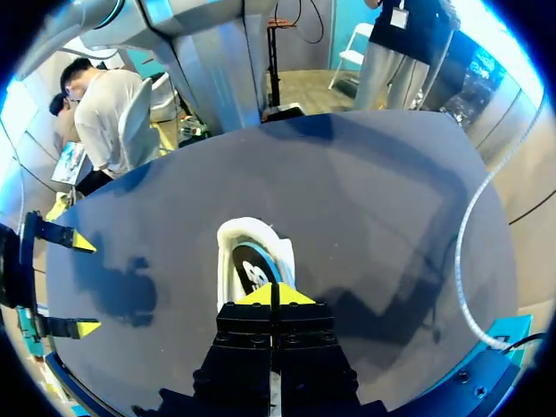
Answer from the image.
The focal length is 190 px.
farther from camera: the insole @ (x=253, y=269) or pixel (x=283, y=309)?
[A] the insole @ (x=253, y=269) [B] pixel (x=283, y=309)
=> [A]
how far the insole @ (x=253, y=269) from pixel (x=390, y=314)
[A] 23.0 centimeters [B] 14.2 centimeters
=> [A]
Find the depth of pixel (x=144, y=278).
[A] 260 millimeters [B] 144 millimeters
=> [A]
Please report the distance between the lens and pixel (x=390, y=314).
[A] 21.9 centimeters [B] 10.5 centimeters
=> [A]
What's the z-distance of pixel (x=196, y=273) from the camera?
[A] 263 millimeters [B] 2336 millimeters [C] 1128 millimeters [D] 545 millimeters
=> [A]
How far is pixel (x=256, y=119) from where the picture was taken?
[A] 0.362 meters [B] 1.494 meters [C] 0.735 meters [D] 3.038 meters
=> [C]
